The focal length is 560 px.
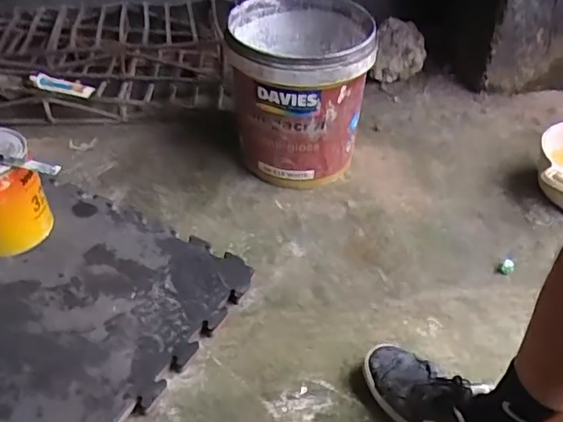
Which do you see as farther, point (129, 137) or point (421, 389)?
point (129, 137)

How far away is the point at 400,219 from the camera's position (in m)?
1.153

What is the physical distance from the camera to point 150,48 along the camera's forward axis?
1.505m

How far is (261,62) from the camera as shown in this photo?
3.318ft

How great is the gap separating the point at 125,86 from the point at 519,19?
1058 mm

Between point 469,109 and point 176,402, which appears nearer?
point 176,402

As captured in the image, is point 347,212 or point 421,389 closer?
point 421,389

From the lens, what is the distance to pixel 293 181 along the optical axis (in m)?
1.206

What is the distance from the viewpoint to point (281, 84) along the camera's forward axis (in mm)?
1021

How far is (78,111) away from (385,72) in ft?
2.610

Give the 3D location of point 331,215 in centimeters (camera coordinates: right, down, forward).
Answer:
(10.3, 0.9, 113.8)

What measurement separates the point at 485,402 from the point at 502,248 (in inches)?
17.58

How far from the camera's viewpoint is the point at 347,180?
3.947 ft

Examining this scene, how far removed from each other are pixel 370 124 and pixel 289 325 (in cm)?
69.2

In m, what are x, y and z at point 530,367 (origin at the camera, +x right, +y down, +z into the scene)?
(0.265, 0.167, 0.577)

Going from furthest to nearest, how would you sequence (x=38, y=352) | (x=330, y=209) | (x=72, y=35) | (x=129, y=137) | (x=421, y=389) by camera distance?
(x=72, y=35)
(x=129, y=137)
(x=330, y=209)
(x=38, y=352)
(x=421, y=389)

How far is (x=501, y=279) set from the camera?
1.002 metres

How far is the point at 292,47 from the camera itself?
1.261m

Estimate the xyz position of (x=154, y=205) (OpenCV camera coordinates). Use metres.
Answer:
(-0.255, -0.011, 1.133)

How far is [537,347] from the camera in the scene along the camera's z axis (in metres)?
0.570

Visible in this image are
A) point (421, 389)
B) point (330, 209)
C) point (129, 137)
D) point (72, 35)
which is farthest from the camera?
point (72, 35)

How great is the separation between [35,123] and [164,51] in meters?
0.384

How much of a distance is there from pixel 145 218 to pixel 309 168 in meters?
0.351
